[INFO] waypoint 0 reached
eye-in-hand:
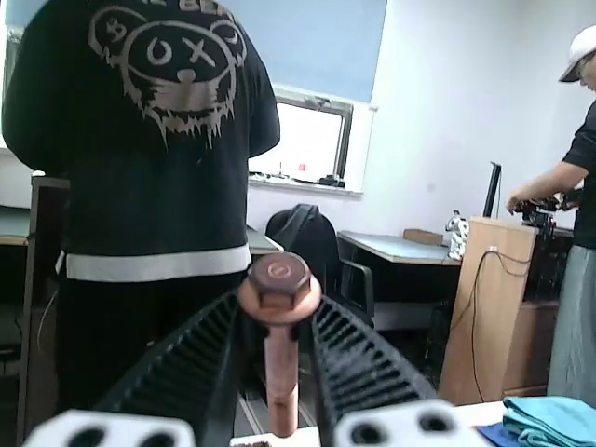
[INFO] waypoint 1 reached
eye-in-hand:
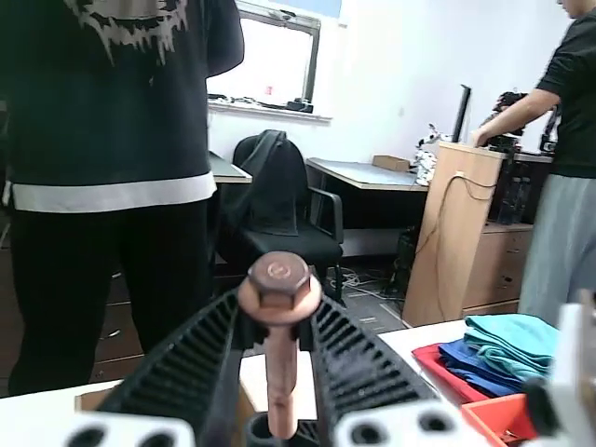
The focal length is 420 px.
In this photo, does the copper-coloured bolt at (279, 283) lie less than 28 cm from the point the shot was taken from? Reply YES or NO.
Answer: YES
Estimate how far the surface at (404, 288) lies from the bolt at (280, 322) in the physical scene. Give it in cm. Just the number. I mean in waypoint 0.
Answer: 225
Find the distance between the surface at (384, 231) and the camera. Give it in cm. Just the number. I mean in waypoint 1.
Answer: 245
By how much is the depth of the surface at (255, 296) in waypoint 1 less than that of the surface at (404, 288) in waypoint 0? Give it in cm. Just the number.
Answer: 215
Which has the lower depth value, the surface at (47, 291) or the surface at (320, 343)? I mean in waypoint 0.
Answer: surface at (320, 343)
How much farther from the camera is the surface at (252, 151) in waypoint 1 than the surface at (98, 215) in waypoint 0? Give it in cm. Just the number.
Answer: 108
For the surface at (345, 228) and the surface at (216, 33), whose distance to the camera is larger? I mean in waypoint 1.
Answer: surface at (345, 228)
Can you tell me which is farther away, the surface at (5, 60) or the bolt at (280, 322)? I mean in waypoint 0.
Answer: surface at (5, 60)
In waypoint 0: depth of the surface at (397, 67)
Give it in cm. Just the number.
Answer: 216
